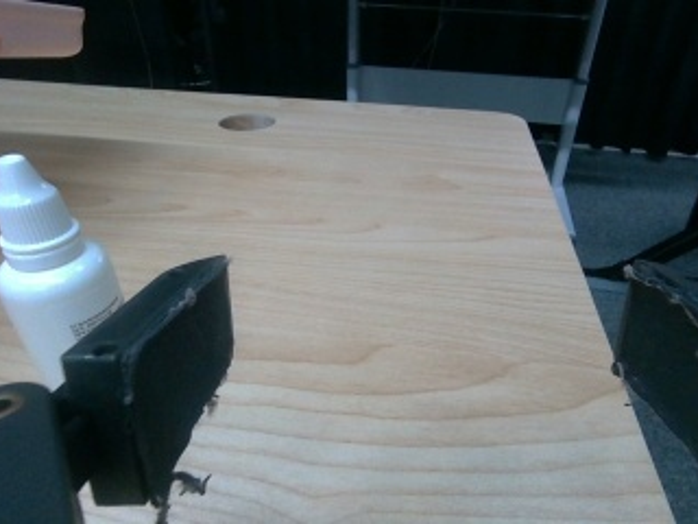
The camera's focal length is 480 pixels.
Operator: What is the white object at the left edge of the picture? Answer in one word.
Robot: Bottle
Operator: Tell me the distance from the camera to the spot at pixel [696, 267]. Roughly is fine. Answer in a sentence.
Robot: Seen from the camera, the spot at pixel [696, 267] lies at a depth of 1265 millimetres.
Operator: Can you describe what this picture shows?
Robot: Two dark, worn gripper fingers reach over a light wooden table, with a small white bottle on the left and a metal frame and dark curtain in the background.
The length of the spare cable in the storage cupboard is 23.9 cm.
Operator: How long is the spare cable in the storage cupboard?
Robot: The spare cable is 23.9 cm long.
Operator: I want the one farther from the camera, the spot at pixel [62, 223] or the spot at pixel [459, 343]. Answer in a sentence.
Robot: Comparing how far the spot at pixel [62, 223] and the spot at pixel [459, 343] are from the camera, the farther is the spot at pixel [459, 343].
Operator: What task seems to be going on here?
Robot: Possibly reaching to pick something up
